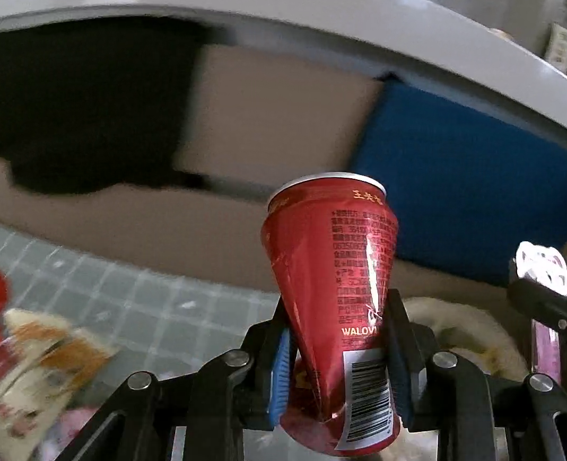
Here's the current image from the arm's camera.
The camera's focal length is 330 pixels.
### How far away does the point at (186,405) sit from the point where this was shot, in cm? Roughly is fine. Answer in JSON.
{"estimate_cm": 7}

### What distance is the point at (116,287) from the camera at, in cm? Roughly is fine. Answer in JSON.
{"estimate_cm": 35}

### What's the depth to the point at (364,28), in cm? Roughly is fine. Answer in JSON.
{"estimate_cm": 21}

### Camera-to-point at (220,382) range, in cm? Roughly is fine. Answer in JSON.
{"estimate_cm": 7}

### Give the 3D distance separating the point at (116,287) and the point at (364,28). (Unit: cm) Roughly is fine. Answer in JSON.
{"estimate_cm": 37}

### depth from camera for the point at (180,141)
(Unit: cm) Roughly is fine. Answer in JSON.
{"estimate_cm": 29}

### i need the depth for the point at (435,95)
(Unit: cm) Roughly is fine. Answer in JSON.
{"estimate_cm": 26}

